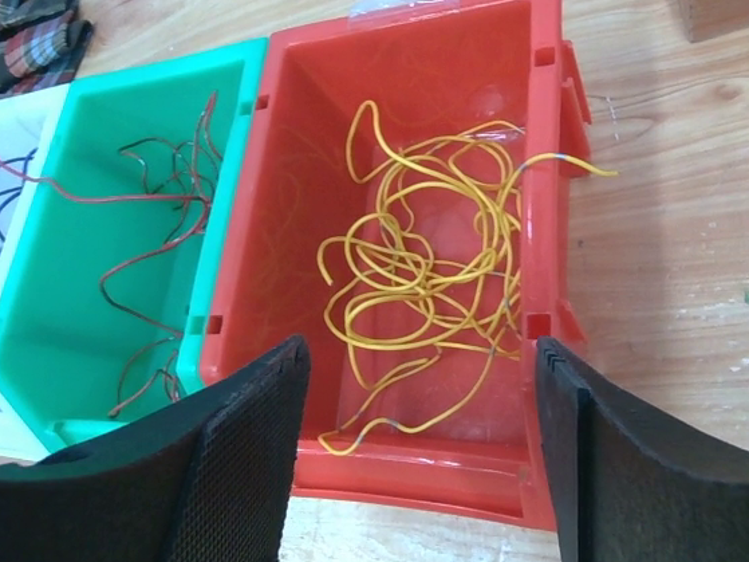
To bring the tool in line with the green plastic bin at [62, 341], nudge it left.
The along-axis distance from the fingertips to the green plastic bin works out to 2.7 in.
